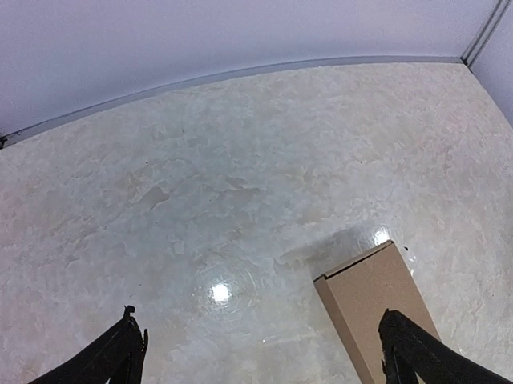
Please estimate how far the box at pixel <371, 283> lies ahead of the gripper tips along its pointing axis.
1: 3.5 in 2: 5.4 in
2
On which side, left or right, of the fingers is the box?
1: right 2: left
1
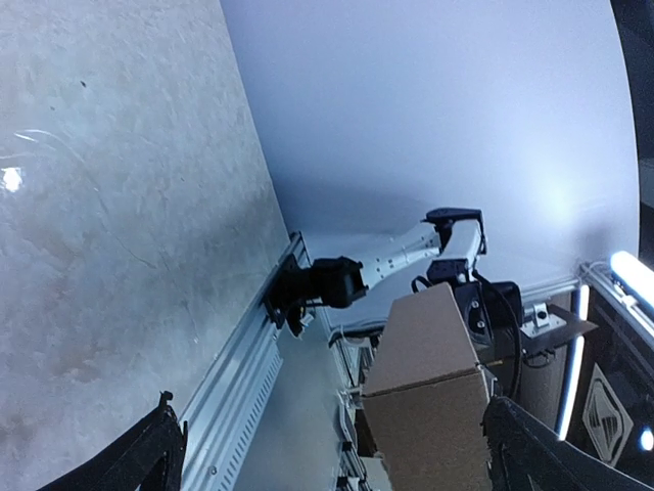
Please estimate how far the box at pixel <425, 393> lies ahead of the gripper tips along its pointing axis.
1: 0.5 in 2: 1.0 in
2
On which side, left or right, of the fingers is the box?
1: right 2: left
1
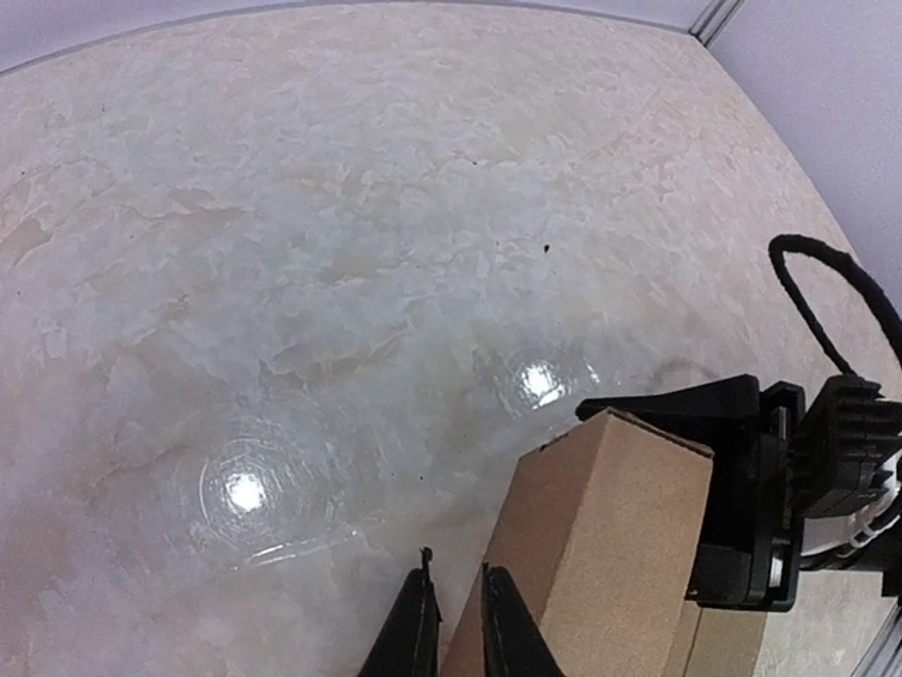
Please estimate how far the cardboard at pixel <599, 522> lies ahead of the gripper tips along its pointing axis.
1: 1.9 in 2: 7.2 in 3: 3.7 in
1
On which side, left or right, of the fingers is the cardboard at pixel <599, 522>?
1: left 2: right
2
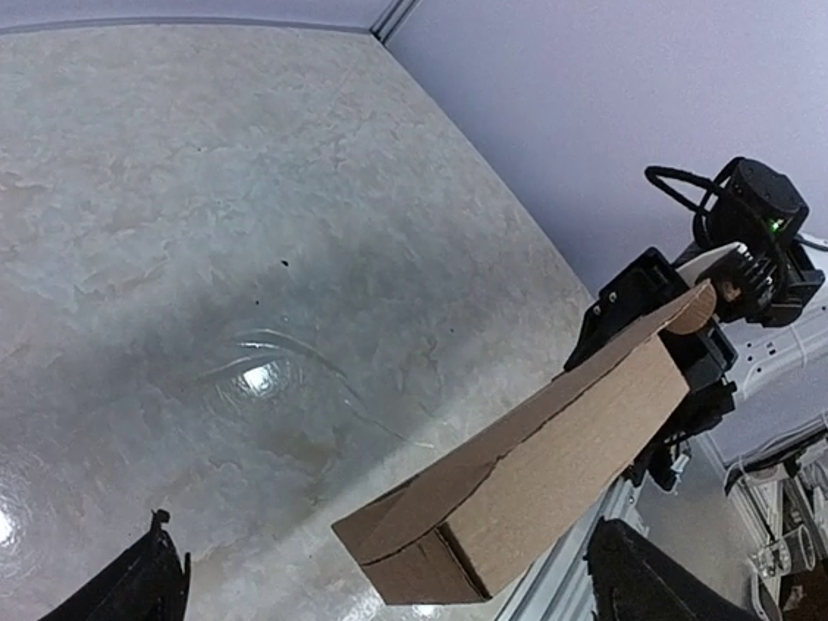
Please estimate how far the cardboard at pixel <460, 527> lies ahead of the gripper tips along its pointing axis.
1: 4.0 in 2: 2.0 in
2
On which side, left or right, of the fingers is the cardboard?
1: left 2: right
2
